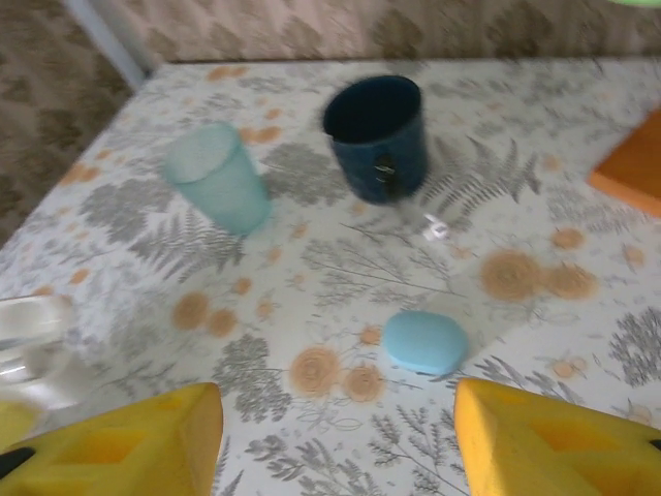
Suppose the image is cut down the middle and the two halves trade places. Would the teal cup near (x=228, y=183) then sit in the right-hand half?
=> yes
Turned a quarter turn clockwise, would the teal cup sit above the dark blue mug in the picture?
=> yes
